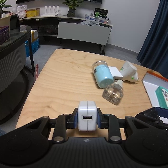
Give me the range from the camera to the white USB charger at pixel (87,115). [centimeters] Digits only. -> 12.6
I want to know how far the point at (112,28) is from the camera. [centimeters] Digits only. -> 133.4
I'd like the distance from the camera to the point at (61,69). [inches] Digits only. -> 11.1
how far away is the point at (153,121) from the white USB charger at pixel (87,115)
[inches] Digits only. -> 3.8
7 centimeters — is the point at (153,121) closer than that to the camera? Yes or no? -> No.
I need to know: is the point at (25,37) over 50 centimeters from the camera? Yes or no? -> No.
